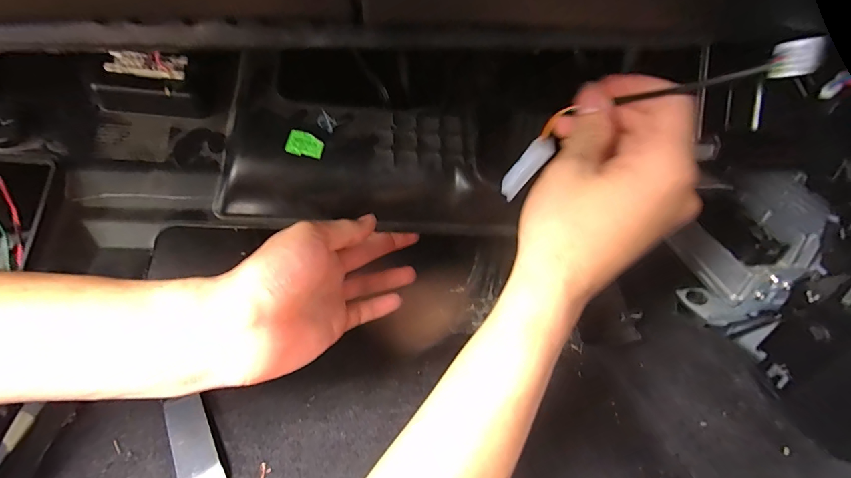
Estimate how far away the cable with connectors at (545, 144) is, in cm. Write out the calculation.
Edges: (504, 176), (827, 38)
Actual size ≈ 19.5 cm
Size in pixels = √((827 - 504)² + (176 - 38)²) = 351 px
Focal length ≈ 390 px
Distance from the camera = focal length · actual size / size in pixels = 390 · 19.5 / 351 = 21.7 cm
